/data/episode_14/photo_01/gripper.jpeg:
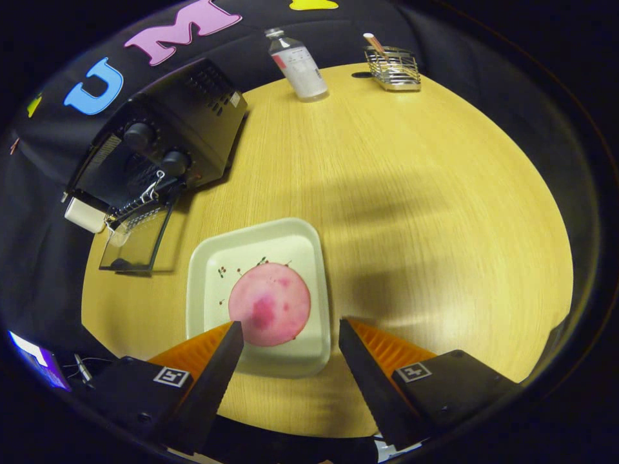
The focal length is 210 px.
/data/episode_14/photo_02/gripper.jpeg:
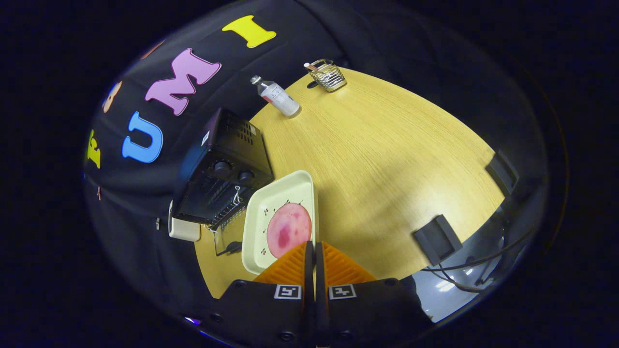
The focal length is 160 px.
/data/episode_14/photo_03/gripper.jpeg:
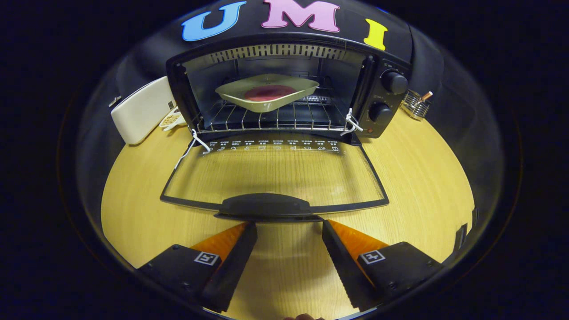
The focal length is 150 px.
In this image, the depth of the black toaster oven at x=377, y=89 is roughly 15 centimeters.
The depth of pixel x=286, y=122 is 23 centimeters.
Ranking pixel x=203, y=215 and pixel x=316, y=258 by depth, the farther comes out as pixel x=203, y=215.
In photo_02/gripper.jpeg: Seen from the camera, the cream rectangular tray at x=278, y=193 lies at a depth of 24 centimeters.
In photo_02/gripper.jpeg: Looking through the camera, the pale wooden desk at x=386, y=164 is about 26 centimeters away.
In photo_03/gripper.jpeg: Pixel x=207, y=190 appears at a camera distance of 18 centimeters.
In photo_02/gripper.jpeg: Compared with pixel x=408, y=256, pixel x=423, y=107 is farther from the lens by 5 centimeters.
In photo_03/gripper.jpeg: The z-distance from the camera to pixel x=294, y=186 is 19 centimeters.
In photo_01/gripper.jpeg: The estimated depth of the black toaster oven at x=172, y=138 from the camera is 18 centimeters.
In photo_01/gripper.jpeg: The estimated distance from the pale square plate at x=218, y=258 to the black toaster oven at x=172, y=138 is 17 centimeters.
